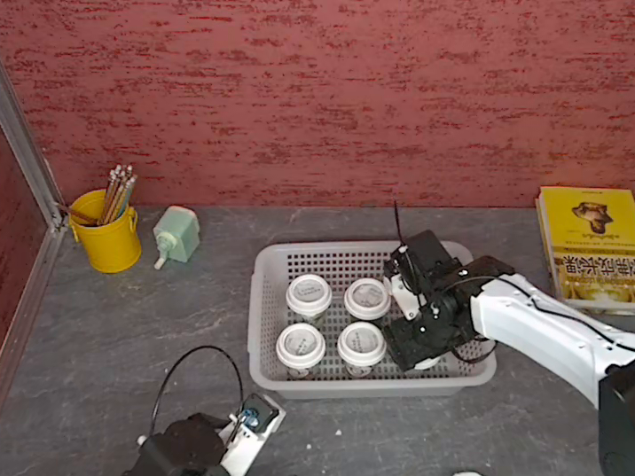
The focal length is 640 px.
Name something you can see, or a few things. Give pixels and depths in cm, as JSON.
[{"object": "pencils bunch", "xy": [120, 184], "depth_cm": 104.2}, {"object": "yellow book", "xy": [597, 245], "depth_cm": 113.4}, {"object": "yellow pencil cup", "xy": [113, 246], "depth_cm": 110.5}]
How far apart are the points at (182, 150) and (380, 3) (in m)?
0.44
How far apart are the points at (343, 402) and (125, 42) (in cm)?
65.1
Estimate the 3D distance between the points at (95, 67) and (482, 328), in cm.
74.9
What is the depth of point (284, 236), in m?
1.19
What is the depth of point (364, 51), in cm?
100.4
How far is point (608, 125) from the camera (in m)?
1.12
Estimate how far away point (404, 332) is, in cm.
86.4
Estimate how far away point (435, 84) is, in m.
1.05
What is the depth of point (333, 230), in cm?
120.8
